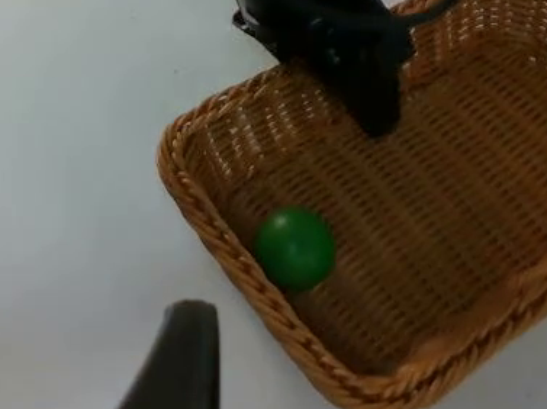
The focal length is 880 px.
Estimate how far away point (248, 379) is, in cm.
47.0
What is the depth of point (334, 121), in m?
0.547
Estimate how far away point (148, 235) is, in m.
0.515
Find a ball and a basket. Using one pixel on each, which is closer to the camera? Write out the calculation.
Ball: pixel (292, 250), depth ≈ 46.3 cm
Basket: pixel (546, 187), depth ≈ 53.0 cm
Depths: 46.3 < 53.0
Closer: ball
